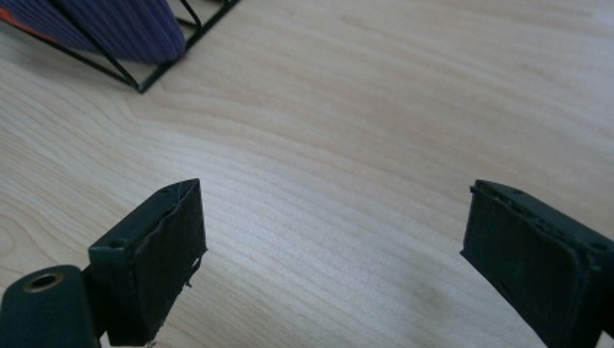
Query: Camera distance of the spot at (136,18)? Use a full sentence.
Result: From the viewpoint of this photo, the spot at (136,18) is 0.180 m away.
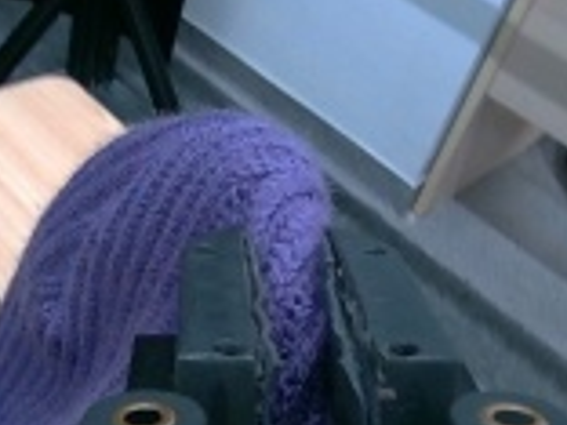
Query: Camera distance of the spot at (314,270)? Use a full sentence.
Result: From the viewpoint of this photo, the spot at (314,270) is 0.107 m away.
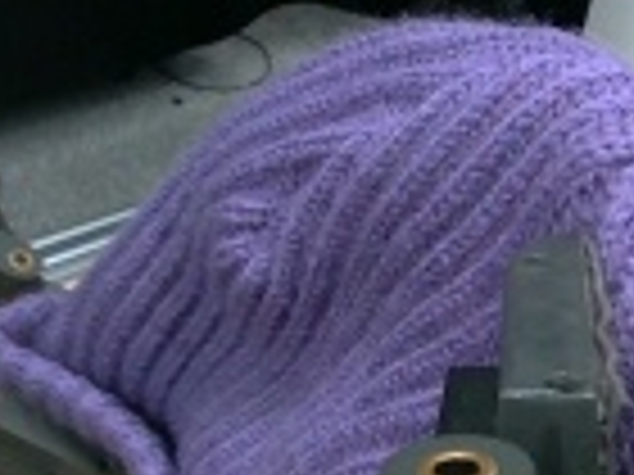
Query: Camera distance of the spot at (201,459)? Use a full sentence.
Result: From the viewpoint of this photo, the spot at (201,459) is 0.189 m away.
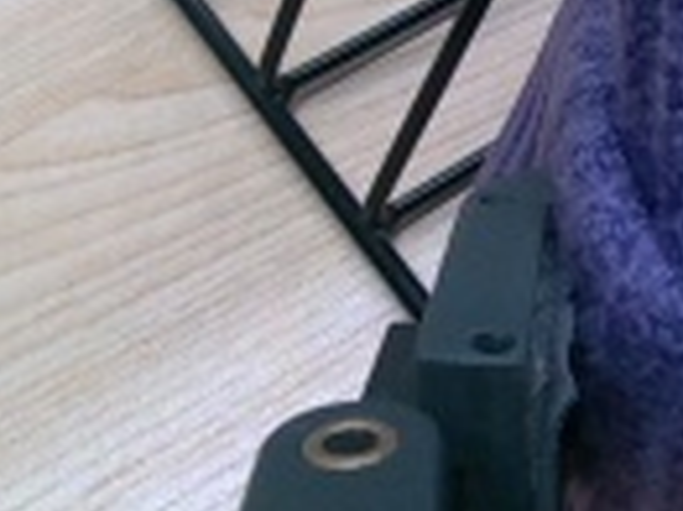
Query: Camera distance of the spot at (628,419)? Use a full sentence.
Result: From the viewpoint of this photo, the spot at (628,419) is 0.085 m away.
